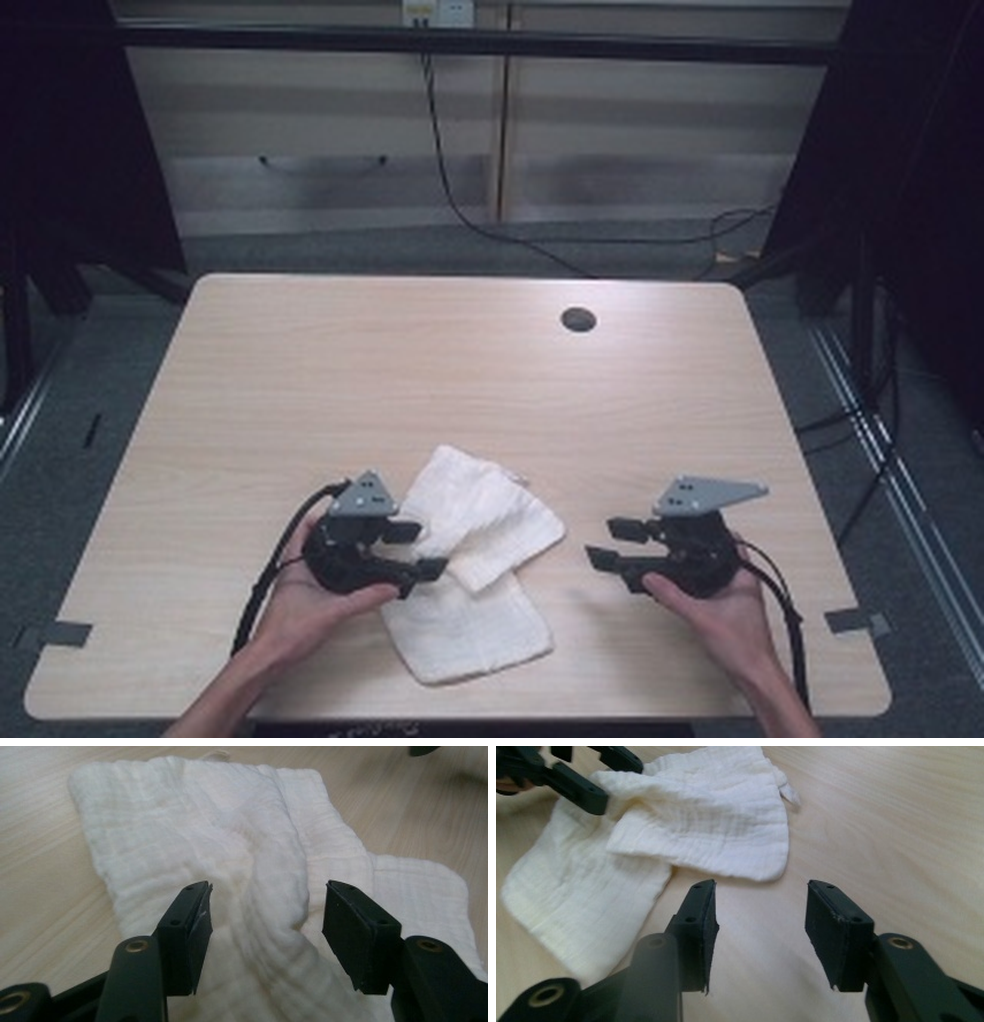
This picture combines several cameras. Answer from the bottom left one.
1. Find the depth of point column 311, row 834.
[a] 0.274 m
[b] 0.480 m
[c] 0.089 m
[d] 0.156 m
[d]
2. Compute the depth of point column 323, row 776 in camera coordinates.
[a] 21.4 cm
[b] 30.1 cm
[a]
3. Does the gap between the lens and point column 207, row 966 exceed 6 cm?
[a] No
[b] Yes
[b]
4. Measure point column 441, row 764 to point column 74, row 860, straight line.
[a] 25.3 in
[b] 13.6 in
[b]
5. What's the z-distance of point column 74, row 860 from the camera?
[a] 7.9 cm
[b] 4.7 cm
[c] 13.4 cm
[c]
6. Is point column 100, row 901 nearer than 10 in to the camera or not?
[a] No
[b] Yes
[b]
